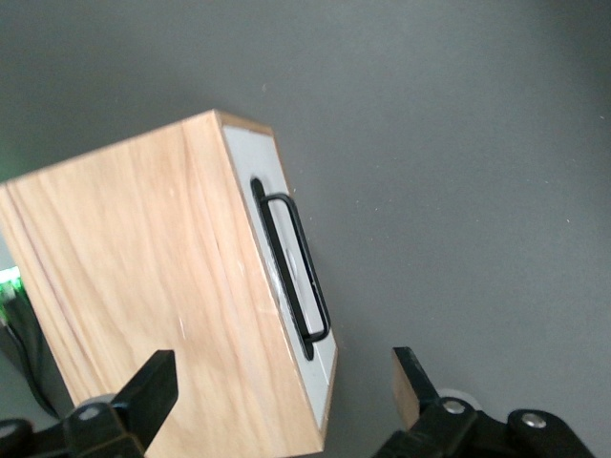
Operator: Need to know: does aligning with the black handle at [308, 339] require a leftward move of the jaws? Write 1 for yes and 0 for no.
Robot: 0
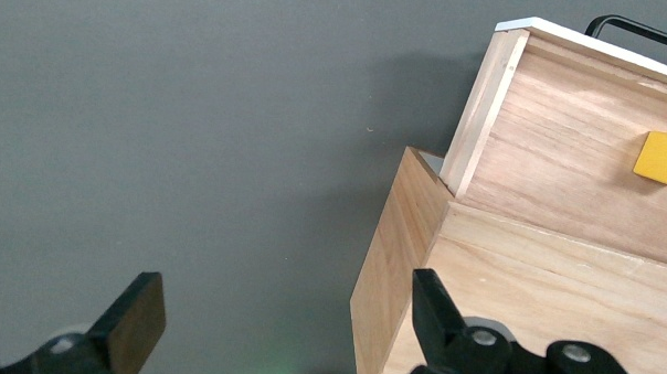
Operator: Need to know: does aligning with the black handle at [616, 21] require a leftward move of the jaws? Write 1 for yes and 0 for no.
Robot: 0
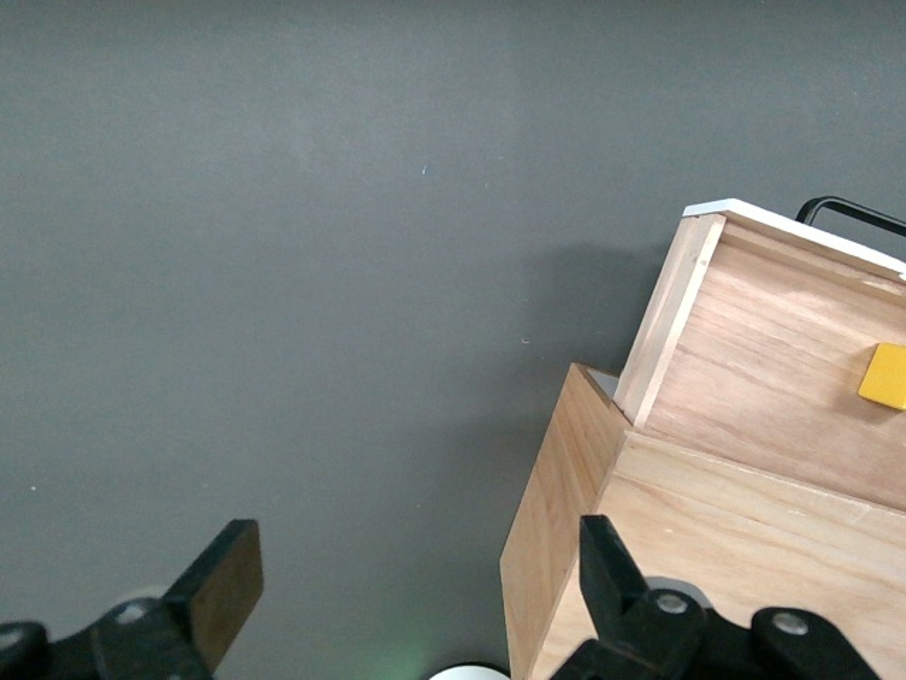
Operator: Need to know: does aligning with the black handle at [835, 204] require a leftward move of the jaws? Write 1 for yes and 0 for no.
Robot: 0
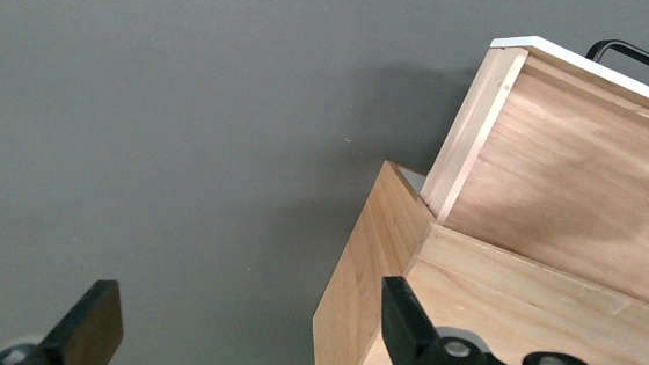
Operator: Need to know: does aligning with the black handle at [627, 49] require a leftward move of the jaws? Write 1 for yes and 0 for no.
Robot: 0
